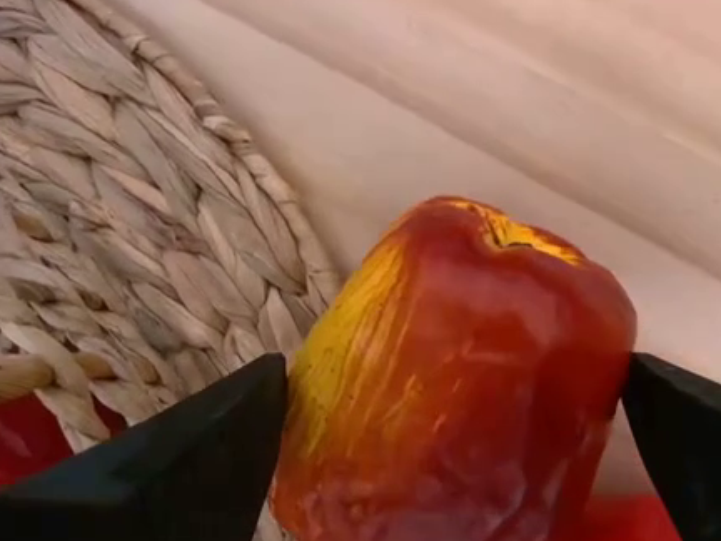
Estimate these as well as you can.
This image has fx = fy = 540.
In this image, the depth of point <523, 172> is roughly 14 centimetres.
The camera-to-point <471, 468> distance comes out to 9 centimetres.
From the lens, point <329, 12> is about 15 centimetres away.
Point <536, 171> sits 13 centimetres from the camera.
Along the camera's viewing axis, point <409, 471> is 9 centimetres out.
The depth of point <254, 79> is 16 centimetres.
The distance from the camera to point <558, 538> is 10 centimetres.
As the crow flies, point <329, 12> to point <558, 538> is 14 centimetres.
